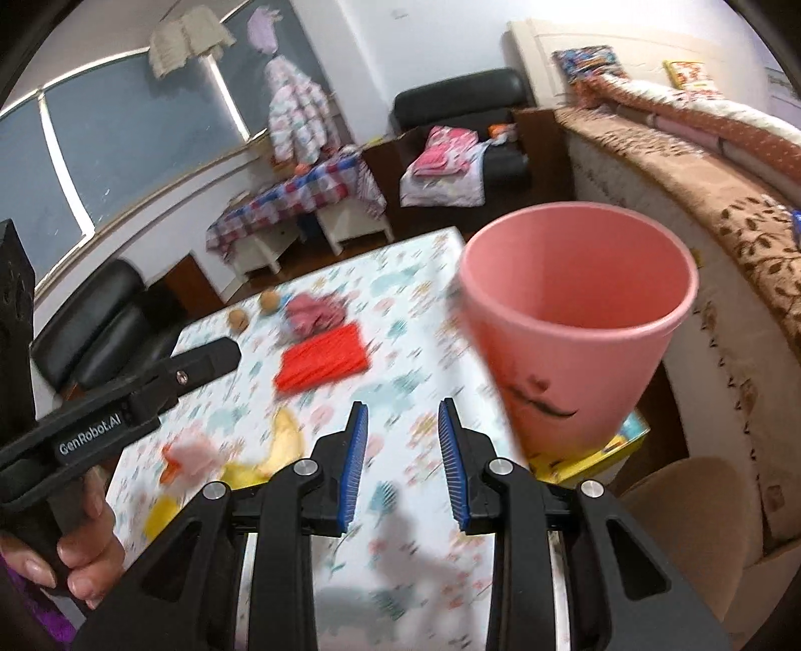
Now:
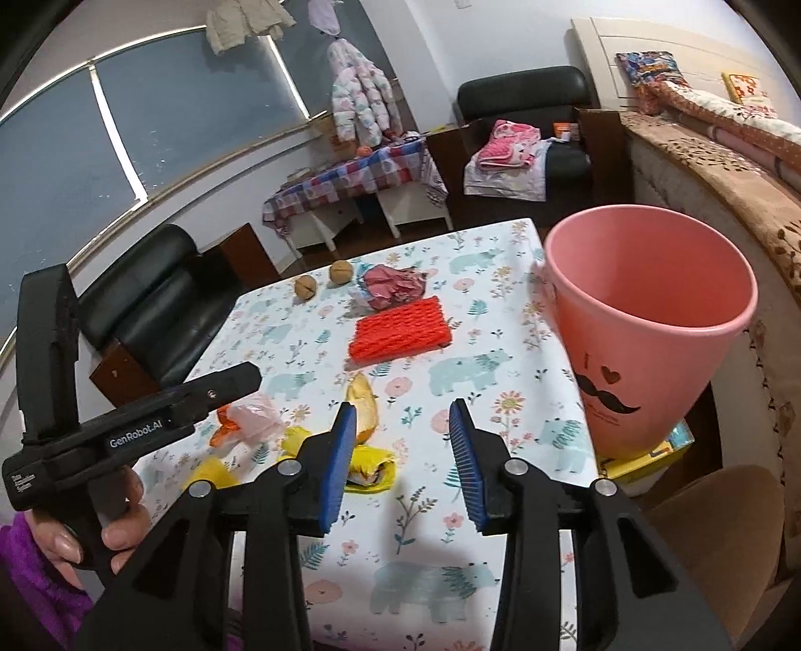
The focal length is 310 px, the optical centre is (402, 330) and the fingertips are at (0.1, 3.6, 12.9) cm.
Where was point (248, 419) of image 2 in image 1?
[188, 458]
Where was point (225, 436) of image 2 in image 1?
[172, 475]
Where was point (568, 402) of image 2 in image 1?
[488, 417]
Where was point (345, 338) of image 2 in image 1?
[273, 370]
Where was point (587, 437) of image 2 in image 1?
[515, 449]
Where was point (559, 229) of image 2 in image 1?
[477, 239]
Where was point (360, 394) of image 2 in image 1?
[284, 427]
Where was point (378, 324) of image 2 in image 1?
[302, 354]
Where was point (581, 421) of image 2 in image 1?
[505, 435]
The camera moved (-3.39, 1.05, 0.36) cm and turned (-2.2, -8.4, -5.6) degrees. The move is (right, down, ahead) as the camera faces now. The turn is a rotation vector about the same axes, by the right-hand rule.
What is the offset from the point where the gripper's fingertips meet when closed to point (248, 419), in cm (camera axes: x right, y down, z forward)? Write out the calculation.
In image 1: (188, 458)
Lens distortion: too large to triangulate
Depth ≈ 23.8 cm
Right of the camera ≈ -13.5 cm
Down from the camera ≈ 7.8 cm
Offset = (right, down, depth) − fingertips = (-13.5, 7.8, 23.8) − (0.1, 3.6, 12.9) = (-13.6, 4.2, 10.9) cm
Between the fingers? no
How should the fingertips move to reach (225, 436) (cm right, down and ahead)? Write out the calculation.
In image 1: (172, 475)
Lens distortion: too large to triangulate
Depth ≈ 23.8 cm
Right of the camera ≈ -16.3 cm
Down from the camera ≈ 9.7 cm
Offset = (right, down, depth) − fingertips = (-16.3, 9.7, 23.8) − (0.1, 3.6, 12.9) = (-16.4, 6.1, 10.9) cm
Between the fingers? no
